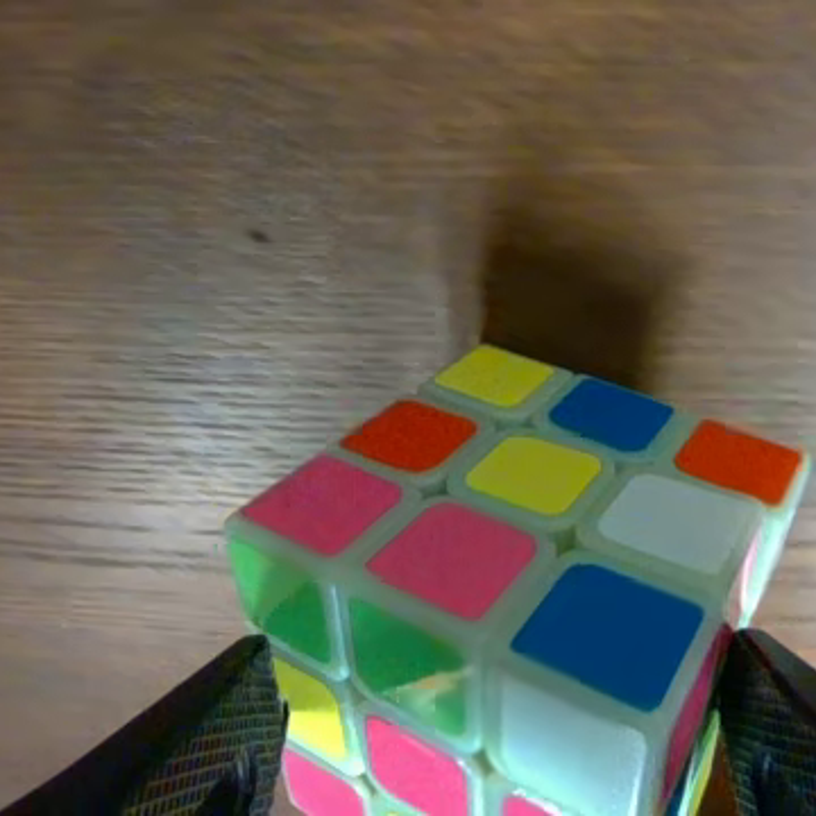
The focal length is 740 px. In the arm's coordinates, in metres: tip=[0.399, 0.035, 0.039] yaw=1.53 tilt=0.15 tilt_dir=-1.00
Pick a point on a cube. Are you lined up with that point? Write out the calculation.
Cube: pixel (520, 576)
Where the gripper would land: (502, 670)
Gap right in the picture ≈ 0.003 m
Gap up in the picture ≈ 0.021 m
Picture right, in the arm's axes = (cos(yaw), sin(yaw)) = (cos(1.53), sin(1.53)) = (0.041, 0.999)
Picture up, in the arm's axes = (-sin(yaw), cos(yaw)) = (-0.999, 0.041)
Move = gap right × picture right + gap up × picture up = 0.003 × (0.041, 0.999) + 0.021 × (-0.999, 0.041) = (-0.021, 0.004) m
New position = tip + move = (0.399, 0.035) + (-0.021, 0.004) = (0.378, 0.039) m
Distance to move = √((-0.021)² + 0.004²) = 0.021 m
Lined up (within 0.02 m)? 0.021 ≥ 0.02, so no
